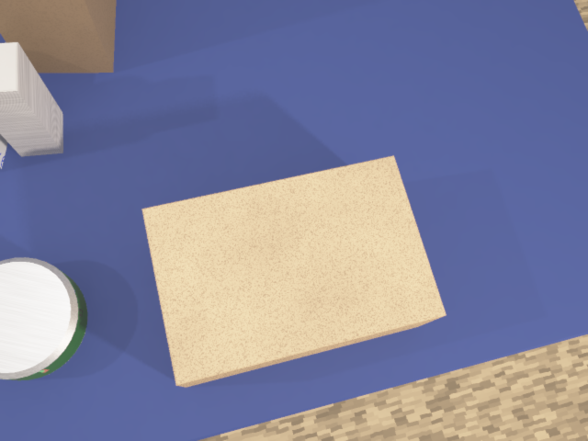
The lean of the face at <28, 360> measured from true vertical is 90°.
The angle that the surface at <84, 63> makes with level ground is 90°.
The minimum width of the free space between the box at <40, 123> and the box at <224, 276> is 105 millimetres.
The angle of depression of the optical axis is 72°.
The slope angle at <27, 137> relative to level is 90°.
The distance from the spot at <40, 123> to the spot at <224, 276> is 180 millimetres.
